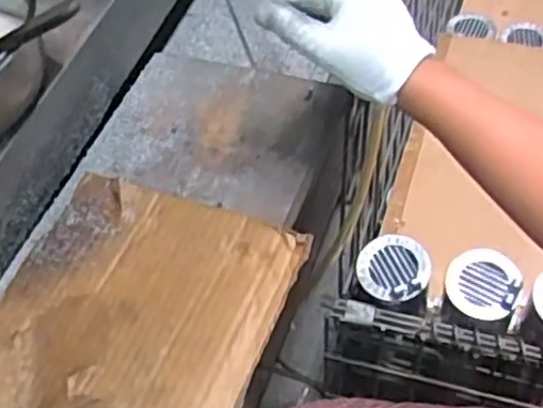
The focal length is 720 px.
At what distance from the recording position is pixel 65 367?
52.6 centimetres

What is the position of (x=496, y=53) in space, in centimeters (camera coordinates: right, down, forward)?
(36.3, -24.2, 115.1)

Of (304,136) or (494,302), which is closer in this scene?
(304,136)

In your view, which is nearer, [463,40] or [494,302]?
[494,302]

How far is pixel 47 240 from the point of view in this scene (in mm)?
590

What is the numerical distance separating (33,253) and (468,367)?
54.8 centimetres

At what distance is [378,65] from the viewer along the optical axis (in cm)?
50.4

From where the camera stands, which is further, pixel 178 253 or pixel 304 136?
pixel 304 136

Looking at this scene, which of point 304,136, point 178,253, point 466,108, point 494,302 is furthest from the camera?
point 494,302

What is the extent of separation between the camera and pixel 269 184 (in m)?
0.598

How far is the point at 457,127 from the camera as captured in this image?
0.504 meters

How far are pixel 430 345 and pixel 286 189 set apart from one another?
1.254 ft

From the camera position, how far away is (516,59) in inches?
44.89

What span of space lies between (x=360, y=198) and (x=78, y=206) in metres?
0.281

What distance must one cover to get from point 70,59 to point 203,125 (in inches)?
5.24

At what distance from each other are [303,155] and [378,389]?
1.975ft

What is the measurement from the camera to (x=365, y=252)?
2.852ft

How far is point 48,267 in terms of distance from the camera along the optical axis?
57.6 cm

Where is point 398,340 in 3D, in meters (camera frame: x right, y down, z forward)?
(0.158, 0.169, 0.891)

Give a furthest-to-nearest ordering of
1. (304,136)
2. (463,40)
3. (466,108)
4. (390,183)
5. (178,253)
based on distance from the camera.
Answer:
(463,40)
(390,183)
(304,136)
(178,253)
(466,108)

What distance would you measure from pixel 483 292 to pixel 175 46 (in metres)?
0.448

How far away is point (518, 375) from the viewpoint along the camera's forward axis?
2.835 ft

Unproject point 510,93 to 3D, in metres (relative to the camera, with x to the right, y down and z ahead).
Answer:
(0.366, -0.169, 1.091)
